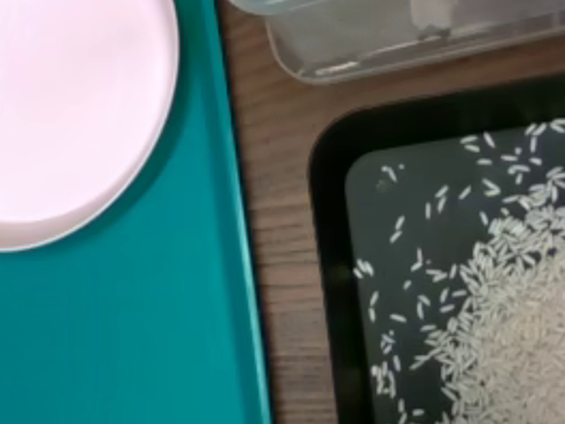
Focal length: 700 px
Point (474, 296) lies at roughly 30.6 cm from the camera.
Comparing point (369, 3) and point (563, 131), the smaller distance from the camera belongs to point (369, 3).
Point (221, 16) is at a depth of 34.1 cm.
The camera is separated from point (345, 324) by 31.3 cm.
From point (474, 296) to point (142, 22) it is 20.1 cm.
